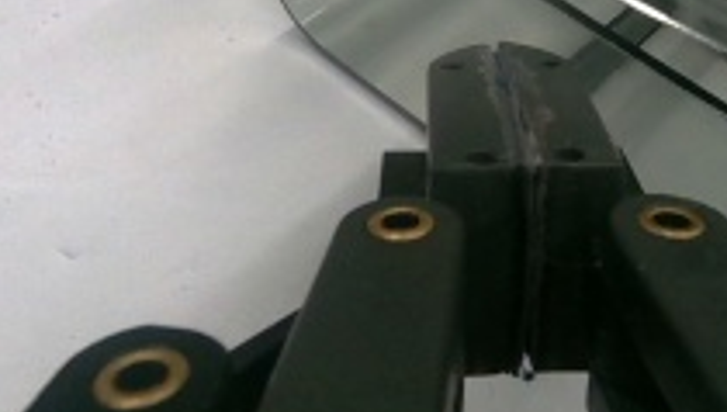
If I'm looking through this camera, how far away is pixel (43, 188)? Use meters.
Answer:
About 0.129 meters
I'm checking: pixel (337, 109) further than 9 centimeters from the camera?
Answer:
Yes
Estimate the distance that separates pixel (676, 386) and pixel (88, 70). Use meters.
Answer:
About 0.120 meters
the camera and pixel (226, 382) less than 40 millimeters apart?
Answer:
No
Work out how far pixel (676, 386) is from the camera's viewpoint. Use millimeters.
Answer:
About 60 millimeters
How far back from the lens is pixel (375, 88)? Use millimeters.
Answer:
About 142 millimeters
